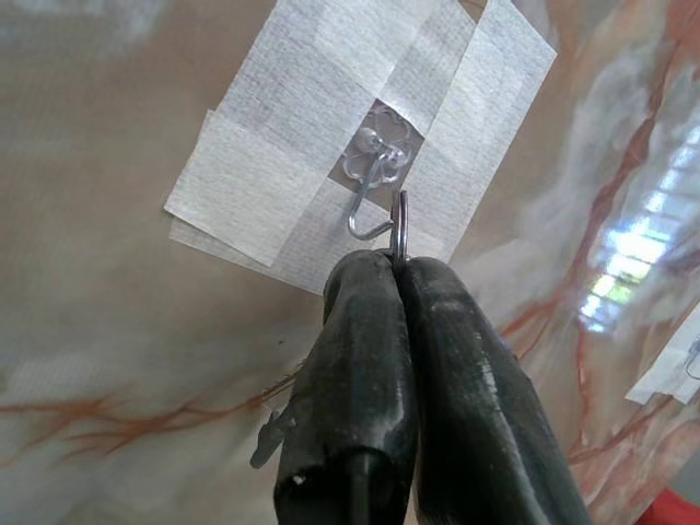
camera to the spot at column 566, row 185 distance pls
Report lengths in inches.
~6.1in
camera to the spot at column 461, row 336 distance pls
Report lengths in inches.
~2.5in
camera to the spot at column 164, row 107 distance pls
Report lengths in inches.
~3.5in
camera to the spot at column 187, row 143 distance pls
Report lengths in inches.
~3.7in
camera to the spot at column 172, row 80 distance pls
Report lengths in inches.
~3.5in
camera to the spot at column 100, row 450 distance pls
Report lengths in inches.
~4.6in
